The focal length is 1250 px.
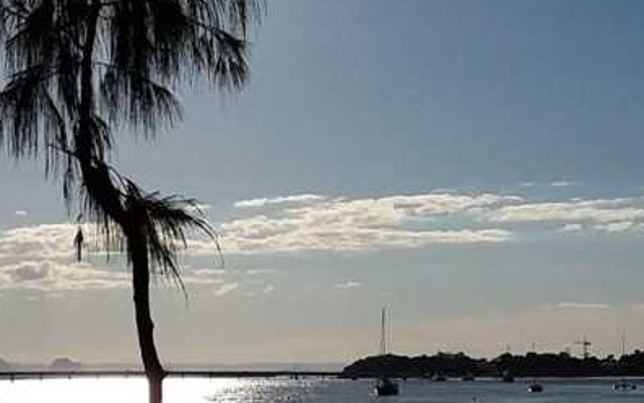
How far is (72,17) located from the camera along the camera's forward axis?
1079 cm

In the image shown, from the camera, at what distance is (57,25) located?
10.8 metres

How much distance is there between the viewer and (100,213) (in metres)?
11.0

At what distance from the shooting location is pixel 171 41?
35.9ft

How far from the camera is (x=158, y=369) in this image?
34.8 feet

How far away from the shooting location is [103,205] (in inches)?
423

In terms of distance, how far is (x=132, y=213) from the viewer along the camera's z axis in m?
10.7

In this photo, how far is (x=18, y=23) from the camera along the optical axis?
11037 mm
